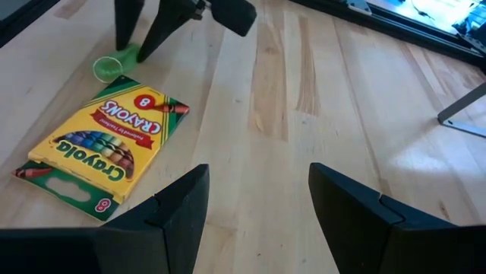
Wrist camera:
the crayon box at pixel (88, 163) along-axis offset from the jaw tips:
5.5 cm
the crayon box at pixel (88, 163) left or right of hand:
Left
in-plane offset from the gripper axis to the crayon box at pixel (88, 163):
11.6 cm to the left / 2.1 cm down
